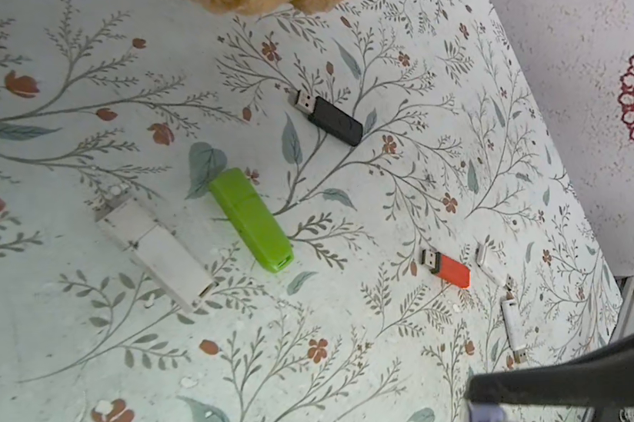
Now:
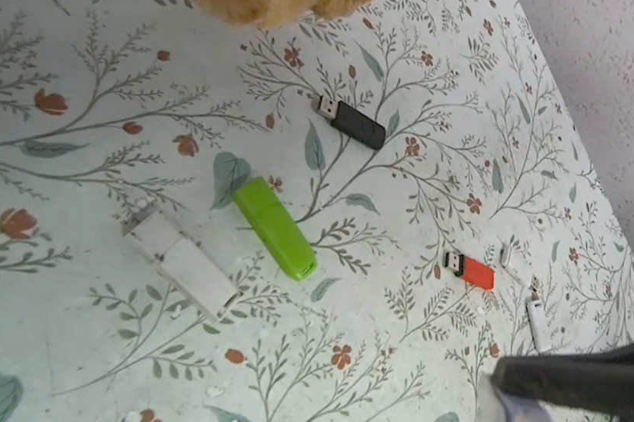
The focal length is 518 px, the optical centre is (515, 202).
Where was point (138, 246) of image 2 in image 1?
[111, 233]
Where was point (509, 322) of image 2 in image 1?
[484, 320]
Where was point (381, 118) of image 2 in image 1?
[358, 115]
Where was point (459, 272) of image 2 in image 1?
[435, 270]
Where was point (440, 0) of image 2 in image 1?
[417, 2]
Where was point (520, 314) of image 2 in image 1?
[495, 313]
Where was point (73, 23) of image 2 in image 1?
[46, 6]
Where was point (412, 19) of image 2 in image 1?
[389, 20]
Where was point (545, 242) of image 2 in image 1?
[519, 243]
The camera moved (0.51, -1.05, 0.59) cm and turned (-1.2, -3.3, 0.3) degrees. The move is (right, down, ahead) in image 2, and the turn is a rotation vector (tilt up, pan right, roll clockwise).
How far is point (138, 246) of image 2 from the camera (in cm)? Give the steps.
Same point in image 1: (111, 233)
Lens distortion: small
Corrected for the turn = (111, 233) rotated by (1.2, 3.3, -0.3) degrees = (157, 223)
Parallax in y = 223 − 246 = -23 px
Pixels from centre = 223 − 202 = 21 px
Depth = (focal length × move down − pixels from centre × move ahead) ÷ parallax = (518 × (-1.05) − 21 × 0.59) ÷ (-23) = (-543.9 − 12.39) ÷ (-23) = -556.29 ÷ (-23) = 24.2 cm
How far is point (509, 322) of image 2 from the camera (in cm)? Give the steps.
Same point in image 1: (484, 320)
Lens distortion: small, but non-square pixels can throw off triangulation
Depth ≈ 45.3 cm
